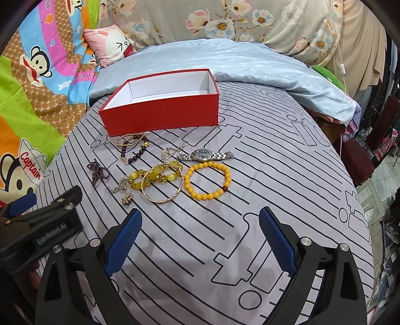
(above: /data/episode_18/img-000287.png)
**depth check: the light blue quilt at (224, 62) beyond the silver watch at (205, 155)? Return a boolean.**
True

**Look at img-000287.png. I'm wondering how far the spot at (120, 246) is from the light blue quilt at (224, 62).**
65.0 centimeters.

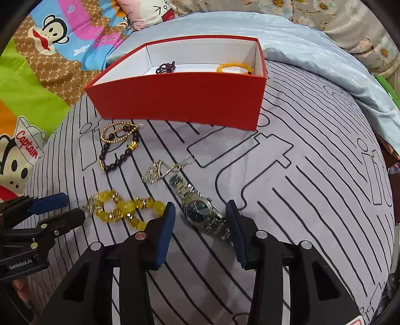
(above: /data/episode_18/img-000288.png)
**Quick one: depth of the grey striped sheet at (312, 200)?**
11.5 centimeters.

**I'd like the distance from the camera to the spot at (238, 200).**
12.7 centimeters.

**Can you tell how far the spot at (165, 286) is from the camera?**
9.7 centimeters.

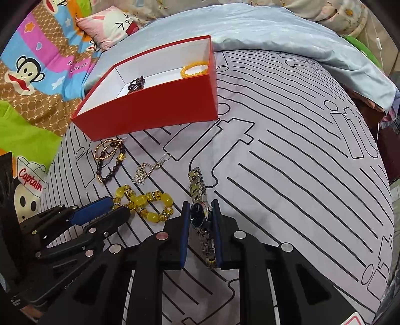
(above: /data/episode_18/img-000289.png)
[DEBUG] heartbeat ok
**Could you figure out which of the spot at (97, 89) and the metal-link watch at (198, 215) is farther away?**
The spot at (97, 89).

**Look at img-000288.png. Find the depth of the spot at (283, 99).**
18.3 centimeters.

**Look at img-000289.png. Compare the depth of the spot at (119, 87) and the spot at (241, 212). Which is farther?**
The spot at (119, 87).

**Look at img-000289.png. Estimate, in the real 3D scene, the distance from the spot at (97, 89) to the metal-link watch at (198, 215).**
30.5 centimeters.

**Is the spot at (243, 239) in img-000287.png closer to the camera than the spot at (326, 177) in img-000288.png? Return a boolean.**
False

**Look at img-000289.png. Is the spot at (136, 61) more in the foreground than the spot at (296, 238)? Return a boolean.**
False

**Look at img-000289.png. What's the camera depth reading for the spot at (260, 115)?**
17.7 centimeters.

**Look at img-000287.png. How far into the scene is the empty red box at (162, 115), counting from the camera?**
26.1 centimeters.

